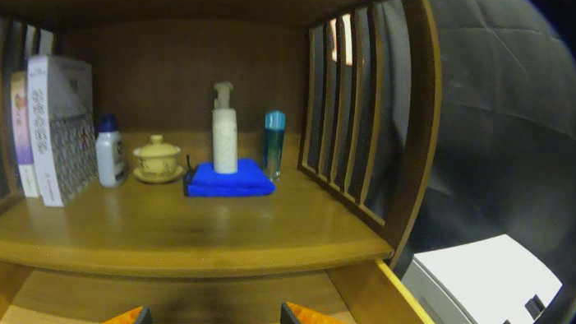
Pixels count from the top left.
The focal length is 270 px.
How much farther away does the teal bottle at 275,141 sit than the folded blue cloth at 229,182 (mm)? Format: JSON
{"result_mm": 72}
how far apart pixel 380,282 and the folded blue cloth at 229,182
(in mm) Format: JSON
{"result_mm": 262}
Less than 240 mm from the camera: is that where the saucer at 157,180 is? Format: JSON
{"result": false}
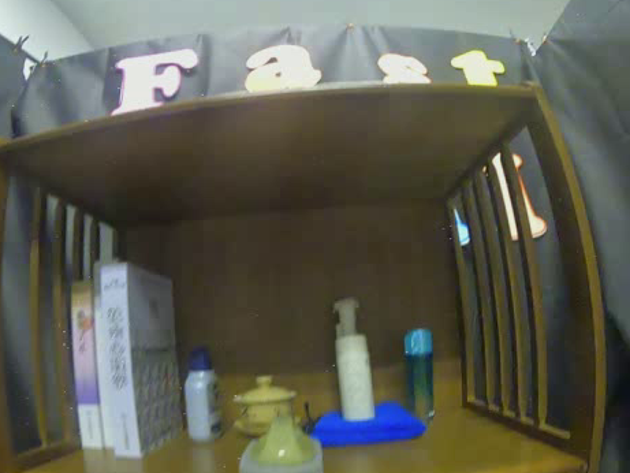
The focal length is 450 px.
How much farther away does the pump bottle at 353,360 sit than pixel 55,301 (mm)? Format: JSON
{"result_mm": 95}
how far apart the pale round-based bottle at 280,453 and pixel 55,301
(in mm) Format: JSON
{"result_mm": 328}
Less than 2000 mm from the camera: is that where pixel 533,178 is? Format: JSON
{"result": true}
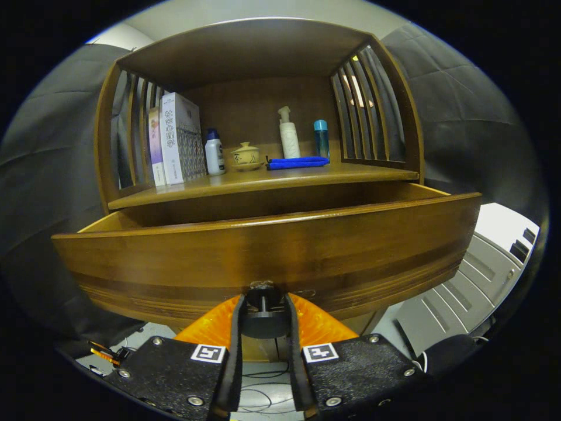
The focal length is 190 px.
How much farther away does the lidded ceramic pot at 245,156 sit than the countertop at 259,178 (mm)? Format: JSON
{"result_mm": 166}
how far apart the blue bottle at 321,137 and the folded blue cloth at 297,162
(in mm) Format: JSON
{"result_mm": 130}
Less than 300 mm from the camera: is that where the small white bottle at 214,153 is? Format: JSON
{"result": false}
